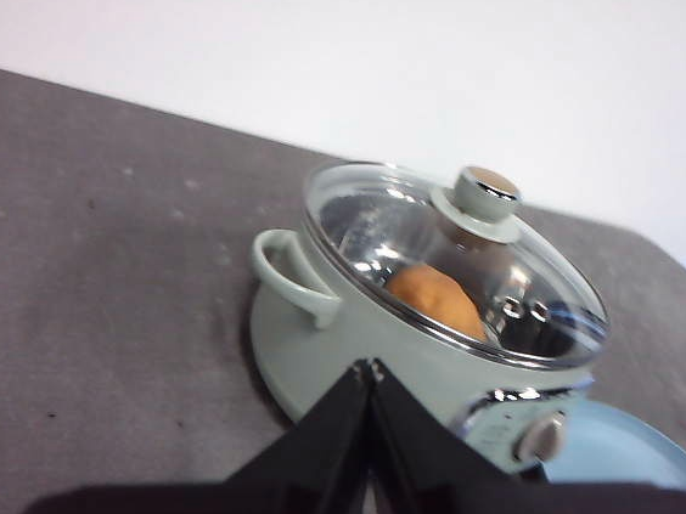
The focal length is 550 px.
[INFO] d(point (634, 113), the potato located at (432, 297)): 31.1 inches.
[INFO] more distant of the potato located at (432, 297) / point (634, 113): Point (634, 113).
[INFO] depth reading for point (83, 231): 19.4 inches.
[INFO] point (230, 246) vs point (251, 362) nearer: Point (251, 362).
